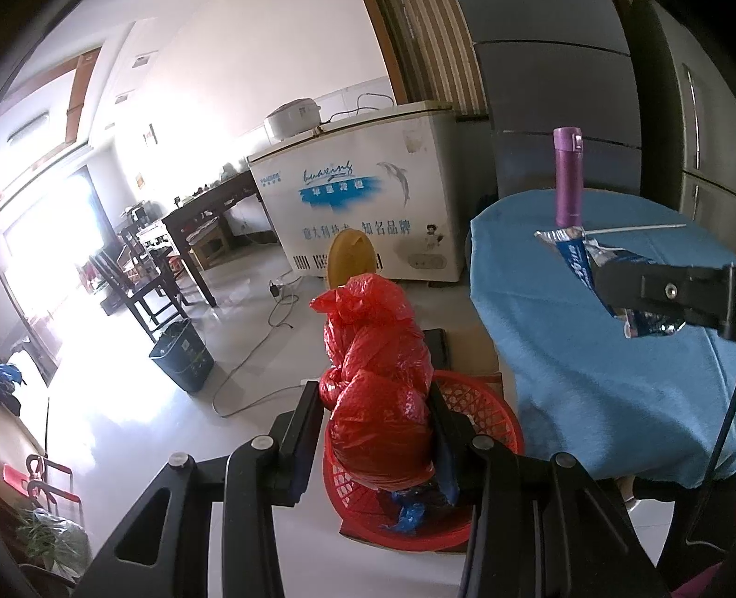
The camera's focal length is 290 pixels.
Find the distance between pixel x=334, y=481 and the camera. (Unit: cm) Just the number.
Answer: 29
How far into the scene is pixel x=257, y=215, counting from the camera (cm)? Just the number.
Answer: 258
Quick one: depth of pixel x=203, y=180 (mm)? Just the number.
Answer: 2575
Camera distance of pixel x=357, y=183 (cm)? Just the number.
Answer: 121
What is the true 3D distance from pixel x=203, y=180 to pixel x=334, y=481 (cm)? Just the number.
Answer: 327
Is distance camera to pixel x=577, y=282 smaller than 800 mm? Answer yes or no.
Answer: Yes.
